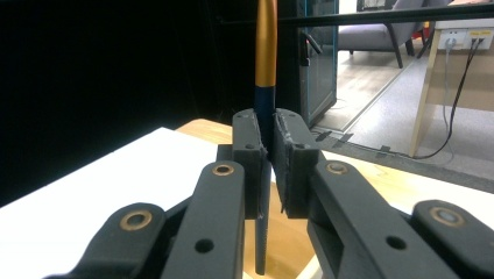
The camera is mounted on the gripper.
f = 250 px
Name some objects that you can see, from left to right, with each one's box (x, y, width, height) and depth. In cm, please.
white paper sheet: [0, 128, 217, 151]; 35.5 cm
wooden desk: [177, 120, 317, 159]; 26.8 cm
gray armchair: [338, 0, 86, 69]; 272.1 cm
wooden desk: [409, 0, 85, 156]; 107.3 cm
white power socket: [438, 29, 29, 21]; 105.4 cm

